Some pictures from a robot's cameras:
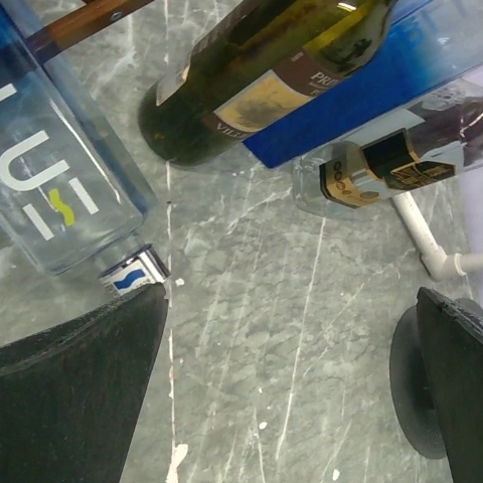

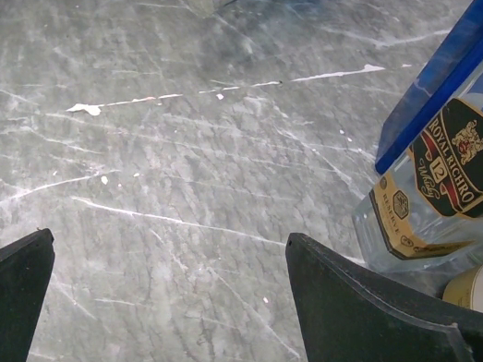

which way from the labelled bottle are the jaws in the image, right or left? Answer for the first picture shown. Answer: right
